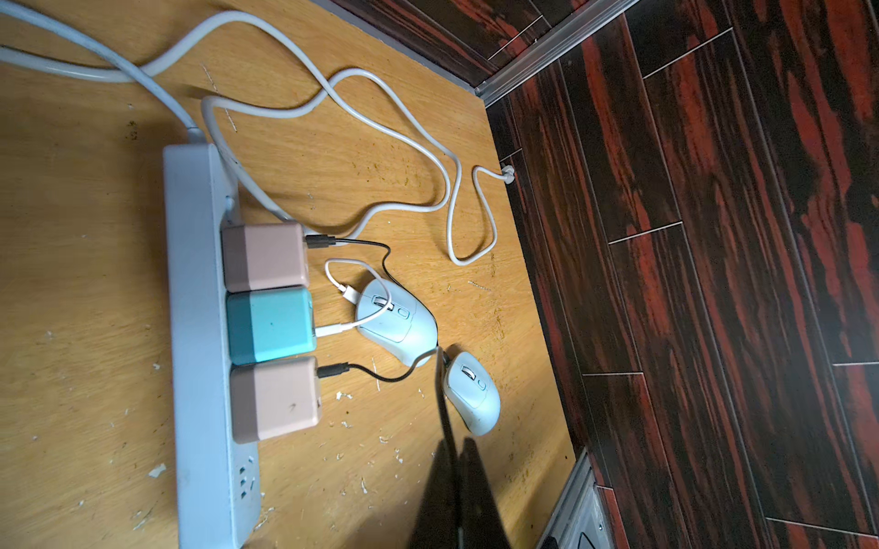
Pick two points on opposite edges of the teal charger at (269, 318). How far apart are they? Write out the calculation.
Physical size ≈ 3.9 cm
Edges: (267, 290), (273, 359)
Size in the image = √((273 − 267)² + (359 − 290)²) = 69 px
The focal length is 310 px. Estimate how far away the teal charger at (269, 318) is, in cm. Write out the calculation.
Depth = focal length × physical size / size in the image = 310 × 3.9 / 69 = 17.5 cm
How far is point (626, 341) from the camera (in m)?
0.561
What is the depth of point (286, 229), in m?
0.201
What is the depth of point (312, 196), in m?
0.293
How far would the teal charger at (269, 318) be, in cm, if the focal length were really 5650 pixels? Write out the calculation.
Depth = focal length × physical size / size in the image = 5650 × 3.9 / 69 = 319.3 cm
